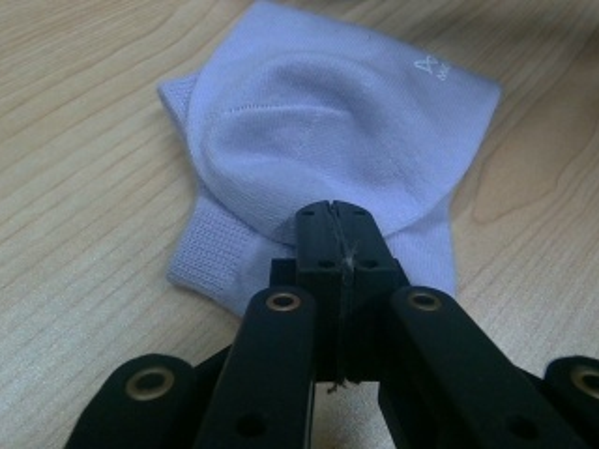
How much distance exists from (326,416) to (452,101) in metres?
0.101

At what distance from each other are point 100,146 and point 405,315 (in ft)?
0.343

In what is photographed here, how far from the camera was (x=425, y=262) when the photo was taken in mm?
101

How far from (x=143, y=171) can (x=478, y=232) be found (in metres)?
0.103

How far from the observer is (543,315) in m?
0.116

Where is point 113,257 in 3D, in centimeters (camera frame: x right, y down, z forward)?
(-5.1, 0.9, 10.9)

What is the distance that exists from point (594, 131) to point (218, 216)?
13.9 cm

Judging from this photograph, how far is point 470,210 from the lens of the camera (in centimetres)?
12.7

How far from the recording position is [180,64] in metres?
0.141

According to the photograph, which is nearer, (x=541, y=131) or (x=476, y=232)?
(x=476, y=232)

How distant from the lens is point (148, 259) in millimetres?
110

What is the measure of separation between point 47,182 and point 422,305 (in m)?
0.109

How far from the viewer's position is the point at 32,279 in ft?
0.343

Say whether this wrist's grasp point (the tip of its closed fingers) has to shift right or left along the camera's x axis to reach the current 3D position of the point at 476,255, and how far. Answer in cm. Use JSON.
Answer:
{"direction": "right", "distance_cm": 4.5}

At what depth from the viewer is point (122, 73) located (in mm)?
136

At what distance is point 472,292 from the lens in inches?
4.57

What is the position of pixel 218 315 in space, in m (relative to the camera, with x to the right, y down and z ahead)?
(-0.020, 0.022, 0.097)

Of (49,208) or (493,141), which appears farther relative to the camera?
(493,141)

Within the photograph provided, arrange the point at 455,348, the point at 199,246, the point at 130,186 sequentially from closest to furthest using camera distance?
the point at 455,348 → the point at 199,246 → the point at 130,186

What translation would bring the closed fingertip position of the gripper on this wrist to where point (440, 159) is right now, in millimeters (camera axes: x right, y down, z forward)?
(32, -26, 1)

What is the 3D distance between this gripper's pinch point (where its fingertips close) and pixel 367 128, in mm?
37

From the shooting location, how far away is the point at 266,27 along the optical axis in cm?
13.1

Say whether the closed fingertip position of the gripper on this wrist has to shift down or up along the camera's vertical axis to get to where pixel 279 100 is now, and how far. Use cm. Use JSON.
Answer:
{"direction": "up", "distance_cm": 4.0}

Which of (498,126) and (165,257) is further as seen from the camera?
(498,126)

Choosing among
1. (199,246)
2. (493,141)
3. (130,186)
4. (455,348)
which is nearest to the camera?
(455,348)

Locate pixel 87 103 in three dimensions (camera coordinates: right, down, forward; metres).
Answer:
(-0.069, -0.039, 0.130)
